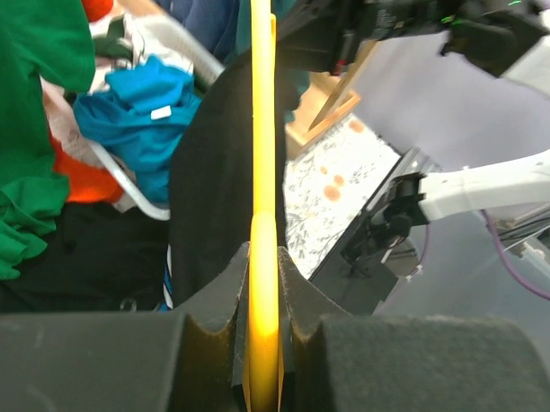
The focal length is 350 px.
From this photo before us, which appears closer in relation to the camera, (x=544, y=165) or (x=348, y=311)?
(x=544, y=165)

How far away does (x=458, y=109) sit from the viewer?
750 millimetres

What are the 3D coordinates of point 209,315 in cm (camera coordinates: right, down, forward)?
(-1.4, 2.3, 7.5)

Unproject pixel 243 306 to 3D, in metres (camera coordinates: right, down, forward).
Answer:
(-0.008, 0.027, 0.093)

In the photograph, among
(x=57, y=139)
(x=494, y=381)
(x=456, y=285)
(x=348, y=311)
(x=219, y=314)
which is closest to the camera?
(x=494, y=381)

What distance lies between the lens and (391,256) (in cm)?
68.3

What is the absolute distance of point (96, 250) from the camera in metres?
0.44

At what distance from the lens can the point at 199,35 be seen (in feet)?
2.15

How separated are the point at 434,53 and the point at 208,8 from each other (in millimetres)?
448

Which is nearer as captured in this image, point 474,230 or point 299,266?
point 299,266

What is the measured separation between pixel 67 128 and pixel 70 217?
0.15 meters

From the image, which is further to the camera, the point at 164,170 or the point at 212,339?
the point at 164,170

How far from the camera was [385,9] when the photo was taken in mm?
320

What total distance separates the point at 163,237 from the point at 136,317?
47.0cm

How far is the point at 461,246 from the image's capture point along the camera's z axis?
764 mm

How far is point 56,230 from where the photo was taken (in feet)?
1.56

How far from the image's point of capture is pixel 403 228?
1.953 ft

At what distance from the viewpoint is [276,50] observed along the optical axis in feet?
1.17

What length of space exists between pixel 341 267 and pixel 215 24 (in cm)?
48.6

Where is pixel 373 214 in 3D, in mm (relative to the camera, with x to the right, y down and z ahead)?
(190, 18, 687)

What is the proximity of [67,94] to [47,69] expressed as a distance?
0.692 feet

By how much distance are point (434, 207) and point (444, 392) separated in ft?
1.88

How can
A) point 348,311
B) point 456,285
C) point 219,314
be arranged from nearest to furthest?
point 219,314 < point 348,311 < point 456,285
